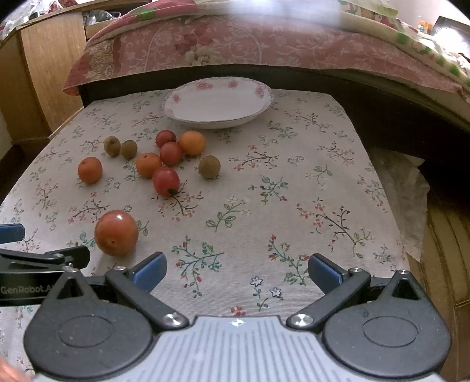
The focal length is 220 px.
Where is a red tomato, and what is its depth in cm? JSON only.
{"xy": [165, 178], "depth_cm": 21.6}
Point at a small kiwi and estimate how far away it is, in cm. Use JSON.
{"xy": [111, 142], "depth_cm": 26.6}
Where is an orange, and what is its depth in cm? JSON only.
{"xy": [147, 162], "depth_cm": 23.7}
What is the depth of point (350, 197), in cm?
22.3
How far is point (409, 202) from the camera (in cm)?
54.2
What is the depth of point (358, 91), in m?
0.370
